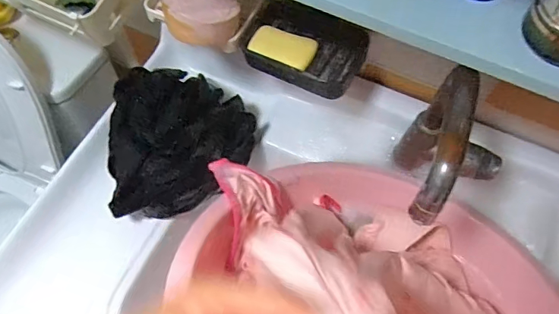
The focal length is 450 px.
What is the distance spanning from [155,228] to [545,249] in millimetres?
522

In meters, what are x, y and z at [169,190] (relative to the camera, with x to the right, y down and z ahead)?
(-0.137, 0.042, 0.558)

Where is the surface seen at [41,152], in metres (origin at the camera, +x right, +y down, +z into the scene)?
(-0.465, -0.008, 0.873)

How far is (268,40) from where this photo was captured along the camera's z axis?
1.756ft

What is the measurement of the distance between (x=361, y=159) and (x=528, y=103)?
22.0 cm

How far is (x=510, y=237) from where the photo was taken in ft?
1.807

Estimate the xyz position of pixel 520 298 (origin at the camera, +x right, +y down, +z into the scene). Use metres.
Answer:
(0.290, 0.171, 0.538)

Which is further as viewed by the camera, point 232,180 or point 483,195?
point 483,195

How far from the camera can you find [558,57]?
346 millimetres

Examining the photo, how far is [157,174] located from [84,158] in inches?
4.81

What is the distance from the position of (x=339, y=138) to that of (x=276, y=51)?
16.0cm

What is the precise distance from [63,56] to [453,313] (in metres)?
0.833

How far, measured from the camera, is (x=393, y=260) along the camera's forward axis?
44.2 cm

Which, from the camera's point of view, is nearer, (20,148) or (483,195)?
(483,195)

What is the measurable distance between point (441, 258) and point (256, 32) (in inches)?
14.25

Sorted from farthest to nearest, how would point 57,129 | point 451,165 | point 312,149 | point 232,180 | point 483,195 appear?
point 57,129 → point 312,149 → point 483,195 → point 232,180 → point 451,165

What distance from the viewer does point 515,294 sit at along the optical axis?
54.1 cm

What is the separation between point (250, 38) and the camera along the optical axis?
54.6 cm

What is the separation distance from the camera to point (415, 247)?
1.833 feet

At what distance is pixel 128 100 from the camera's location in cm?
56.9

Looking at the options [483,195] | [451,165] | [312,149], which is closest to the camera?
[451,165]

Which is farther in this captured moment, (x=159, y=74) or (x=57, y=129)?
(x=57, y=129)

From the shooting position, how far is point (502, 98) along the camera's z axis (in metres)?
0.578
